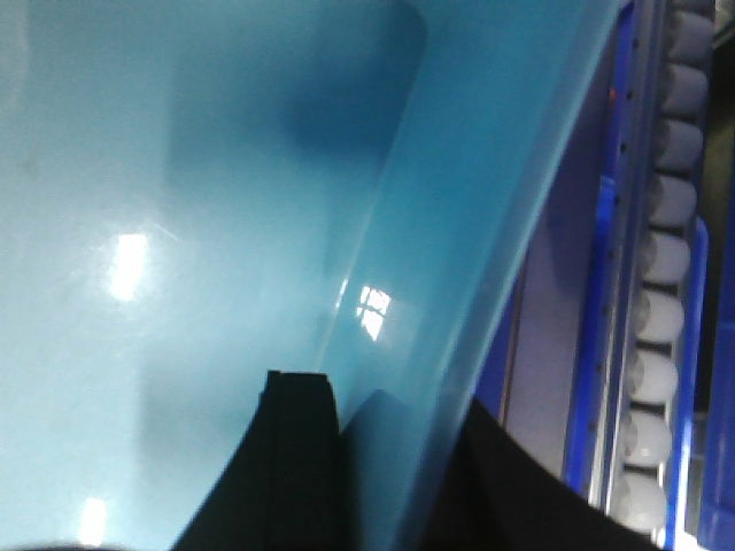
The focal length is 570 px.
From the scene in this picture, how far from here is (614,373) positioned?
0.969ft

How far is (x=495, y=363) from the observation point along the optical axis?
0.289 meters

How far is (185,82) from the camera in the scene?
167mm

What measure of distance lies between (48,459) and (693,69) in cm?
36.6

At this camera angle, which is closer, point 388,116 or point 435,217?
point 435,217

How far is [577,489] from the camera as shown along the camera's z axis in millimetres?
289

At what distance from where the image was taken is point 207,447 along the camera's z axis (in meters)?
0.185

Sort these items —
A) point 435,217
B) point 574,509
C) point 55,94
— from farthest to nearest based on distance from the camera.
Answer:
point 55,94 > point 435,217 > point 574,509

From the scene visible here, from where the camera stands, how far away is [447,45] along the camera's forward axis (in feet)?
0.510

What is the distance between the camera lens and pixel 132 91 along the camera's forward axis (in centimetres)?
16.4

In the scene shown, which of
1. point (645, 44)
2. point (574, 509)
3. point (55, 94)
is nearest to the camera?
point (574, 509)

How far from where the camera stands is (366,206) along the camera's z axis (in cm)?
18.3

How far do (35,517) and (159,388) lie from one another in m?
0.055

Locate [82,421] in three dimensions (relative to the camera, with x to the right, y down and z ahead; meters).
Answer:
(-0.086, 0.050, 0.174)

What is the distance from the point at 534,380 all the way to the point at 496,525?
0.243 m

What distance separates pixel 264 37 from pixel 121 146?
0.053 m

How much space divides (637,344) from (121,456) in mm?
251

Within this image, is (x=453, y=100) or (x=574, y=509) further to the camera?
(x=453, y=100)

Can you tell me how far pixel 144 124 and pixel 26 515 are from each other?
125mm

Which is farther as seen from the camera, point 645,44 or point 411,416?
point 645,44

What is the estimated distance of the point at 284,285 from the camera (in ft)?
0.586

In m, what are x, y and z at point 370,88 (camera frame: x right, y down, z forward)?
(0.001, -0.053, 0.178)

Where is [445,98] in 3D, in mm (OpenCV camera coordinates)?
(20, -40, 142)
